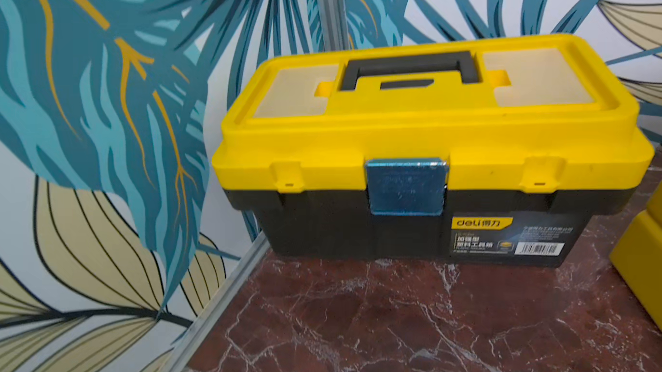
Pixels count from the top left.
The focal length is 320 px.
Next: overall length of the toolbox located at (458, 151). The estimated length of the toolbox located at (458, 151) is 34.6 centimetres.
